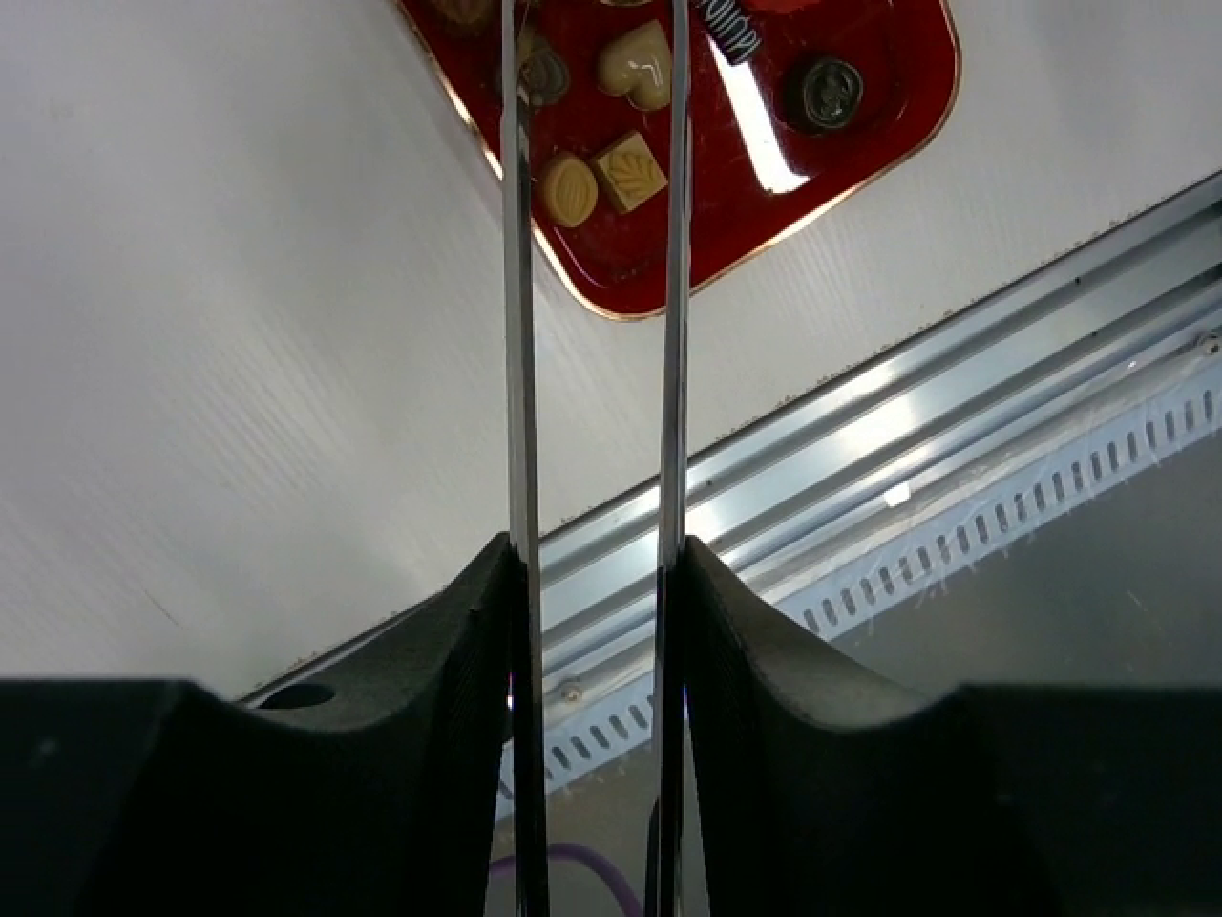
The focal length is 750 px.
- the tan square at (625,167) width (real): 2.0 centimeters.
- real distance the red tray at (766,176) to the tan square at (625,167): 6.1 centimeters.
